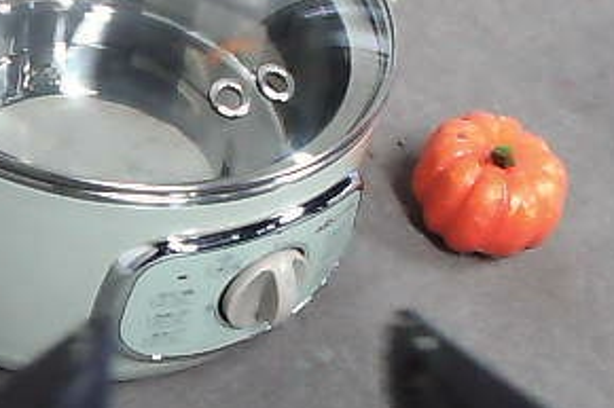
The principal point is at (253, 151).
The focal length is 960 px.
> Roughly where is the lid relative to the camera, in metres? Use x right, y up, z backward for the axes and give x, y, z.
(-0.083, 0.074, -0.494)
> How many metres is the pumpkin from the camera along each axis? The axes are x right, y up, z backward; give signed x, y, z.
(0.123, -0.017, -0.501)
